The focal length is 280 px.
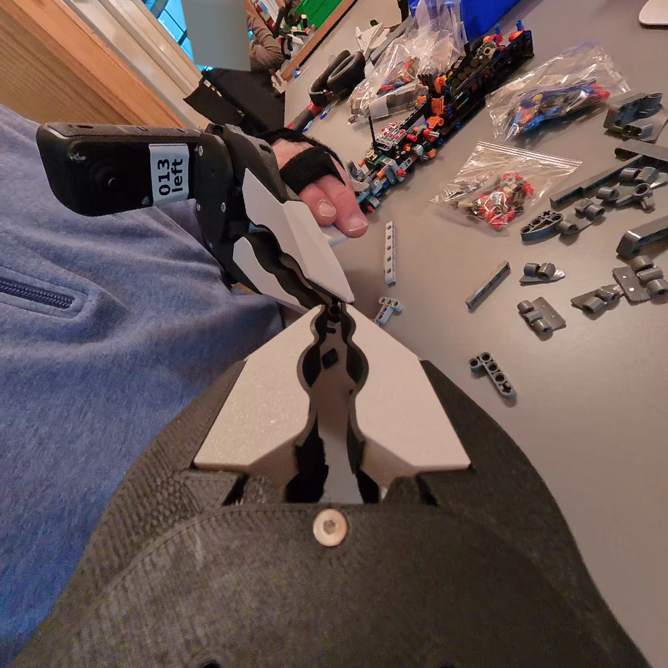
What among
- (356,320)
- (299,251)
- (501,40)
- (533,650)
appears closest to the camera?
(533,650)

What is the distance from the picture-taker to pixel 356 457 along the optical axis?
3.02 inches

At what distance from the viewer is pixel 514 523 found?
0.05 metres

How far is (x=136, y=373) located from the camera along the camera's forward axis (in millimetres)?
216

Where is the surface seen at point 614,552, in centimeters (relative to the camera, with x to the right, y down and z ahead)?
(11.8, 9.2, 11.8)

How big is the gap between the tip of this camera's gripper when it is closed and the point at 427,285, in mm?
129

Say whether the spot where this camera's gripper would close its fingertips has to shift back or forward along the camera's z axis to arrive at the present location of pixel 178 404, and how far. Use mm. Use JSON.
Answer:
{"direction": "forward", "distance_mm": 76}

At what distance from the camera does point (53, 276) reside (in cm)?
20.4

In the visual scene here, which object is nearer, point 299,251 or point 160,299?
point 299,251

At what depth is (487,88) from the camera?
0.32m

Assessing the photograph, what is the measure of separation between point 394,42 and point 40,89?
65.2cm

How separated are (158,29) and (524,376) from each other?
21.171ft

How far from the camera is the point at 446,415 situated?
0.07 meters

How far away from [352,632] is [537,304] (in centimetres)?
20.1

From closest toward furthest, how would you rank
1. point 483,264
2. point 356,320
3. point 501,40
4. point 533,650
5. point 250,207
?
point 533,650 → point 356,320 → point 250,207 → point 483,264 → point 501,40

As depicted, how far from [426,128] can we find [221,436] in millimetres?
392

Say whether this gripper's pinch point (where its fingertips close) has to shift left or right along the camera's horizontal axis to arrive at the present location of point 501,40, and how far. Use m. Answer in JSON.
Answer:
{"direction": "right", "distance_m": 0.197}

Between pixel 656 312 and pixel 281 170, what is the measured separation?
0.23 metres

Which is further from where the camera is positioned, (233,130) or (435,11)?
(435,11)

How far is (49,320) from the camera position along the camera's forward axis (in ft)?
0.63

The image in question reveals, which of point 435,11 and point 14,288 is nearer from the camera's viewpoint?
point 14,288

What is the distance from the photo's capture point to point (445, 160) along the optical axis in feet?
1.03

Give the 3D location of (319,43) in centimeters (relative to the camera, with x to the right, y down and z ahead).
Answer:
(-7.1, -146.8, 141.7)

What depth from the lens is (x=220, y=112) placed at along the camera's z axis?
76.83 inches

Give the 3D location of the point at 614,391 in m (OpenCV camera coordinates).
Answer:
(0.141, 0.029, 0.141)

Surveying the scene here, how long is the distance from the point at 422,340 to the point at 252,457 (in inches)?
7.30

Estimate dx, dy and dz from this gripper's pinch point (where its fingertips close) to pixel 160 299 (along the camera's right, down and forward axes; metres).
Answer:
(-0.161, -0.017, 0.107)
